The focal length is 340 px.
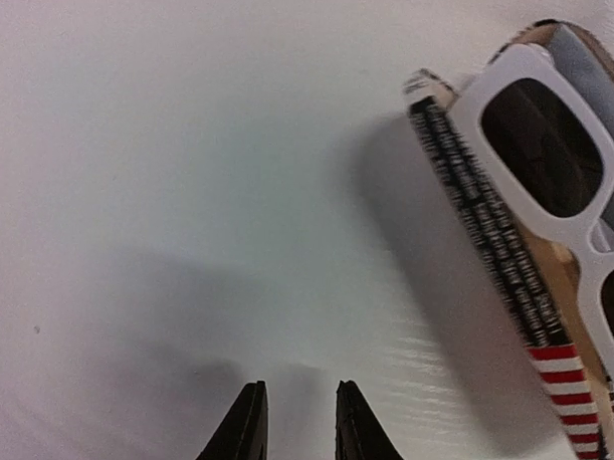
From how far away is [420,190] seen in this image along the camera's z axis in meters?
0.131

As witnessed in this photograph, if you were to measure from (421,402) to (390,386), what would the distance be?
0.049 ft

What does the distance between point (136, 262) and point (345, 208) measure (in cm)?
9.5

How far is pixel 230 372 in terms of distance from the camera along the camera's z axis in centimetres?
12.9

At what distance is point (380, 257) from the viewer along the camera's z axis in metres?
0.129

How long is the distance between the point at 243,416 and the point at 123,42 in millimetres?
209

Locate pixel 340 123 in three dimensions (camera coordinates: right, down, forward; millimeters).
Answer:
(14, -45, 140)

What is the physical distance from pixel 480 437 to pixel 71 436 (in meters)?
0.201

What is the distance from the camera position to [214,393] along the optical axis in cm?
12.8

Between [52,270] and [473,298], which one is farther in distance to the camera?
[52,270]

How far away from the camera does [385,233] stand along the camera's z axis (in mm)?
131

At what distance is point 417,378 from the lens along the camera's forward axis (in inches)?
4.72

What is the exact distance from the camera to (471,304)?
0.122 metres

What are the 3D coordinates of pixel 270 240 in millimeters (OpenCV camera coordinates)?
(-14, 4, 136)

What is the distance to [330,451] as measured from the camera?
119mm

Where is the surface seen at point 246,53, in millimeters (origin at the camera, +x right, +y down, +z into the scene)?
(-30, -87, 152)

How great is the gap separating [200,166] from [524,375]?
0.166 meters

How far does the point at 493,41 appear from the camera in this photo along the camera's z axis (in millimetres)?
138

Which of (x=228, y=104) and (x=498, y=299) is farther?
(x=228, y=104)

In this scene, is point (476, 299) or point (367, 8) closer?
point (476, 299)

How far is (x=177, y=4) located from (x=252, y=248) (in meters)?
0.158
